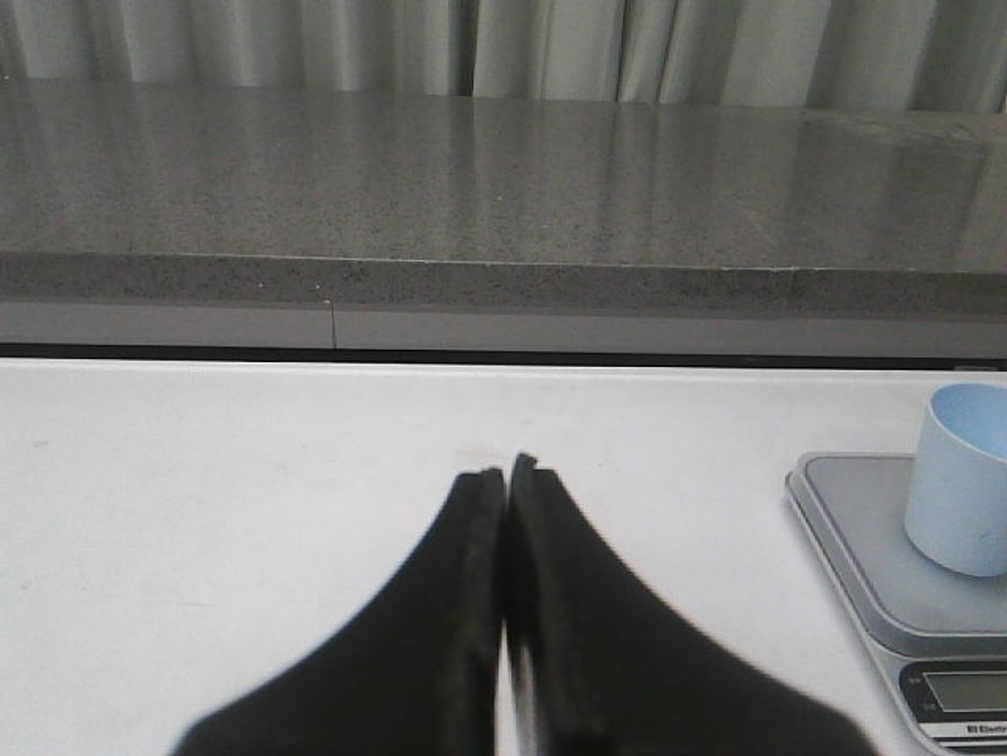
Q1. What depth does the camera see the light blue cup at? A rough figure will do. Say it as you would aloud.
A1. forty centimetres

